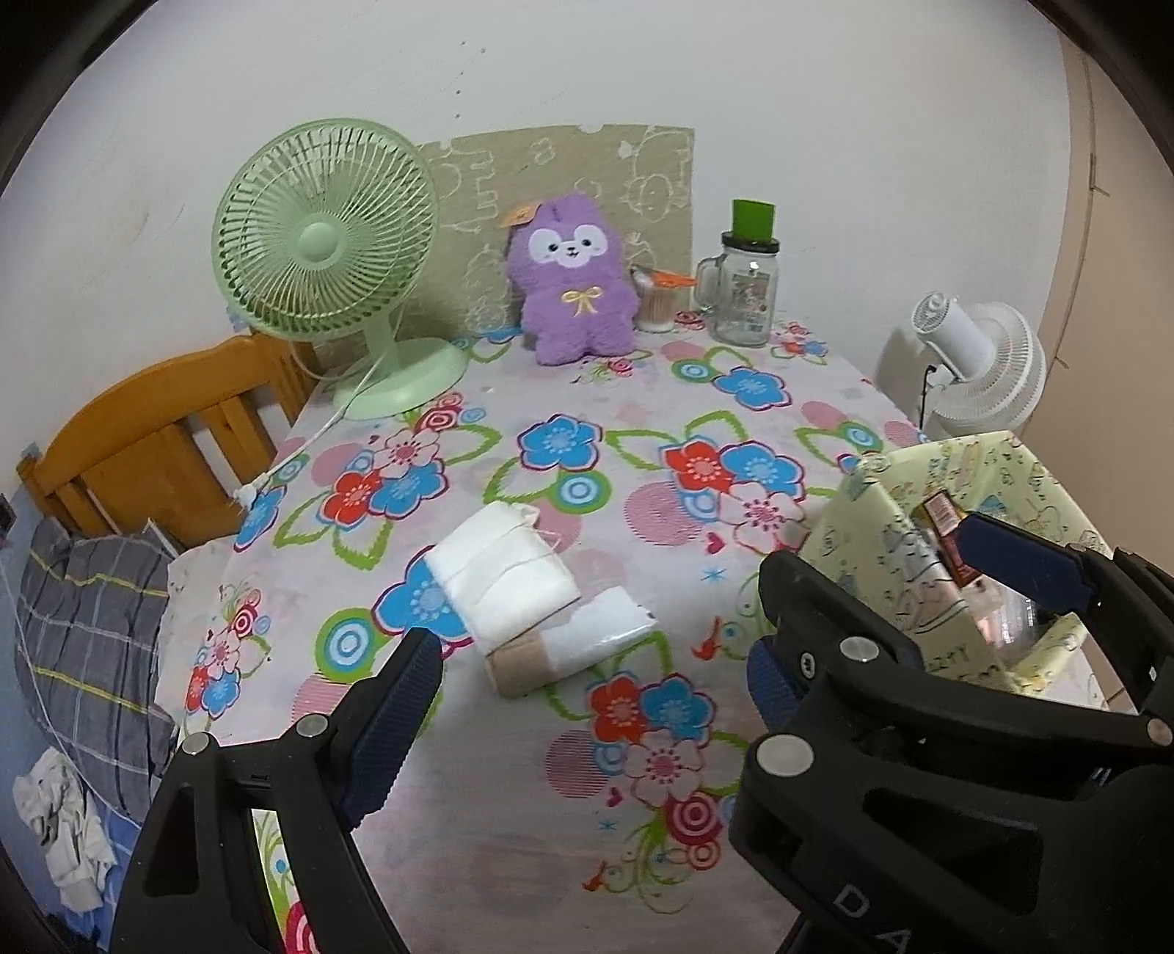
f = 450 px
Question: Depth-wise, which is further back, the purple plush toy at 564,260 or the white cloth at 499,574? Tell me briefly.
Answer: The purple plush toy is farther.

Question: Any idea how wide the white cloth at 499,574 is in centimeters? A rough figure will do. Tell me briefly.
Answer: About 7 centimetres.

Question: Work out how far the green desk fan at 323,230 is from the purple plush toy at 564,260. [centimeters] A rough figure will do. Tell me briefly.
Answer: approx 27 centimetres

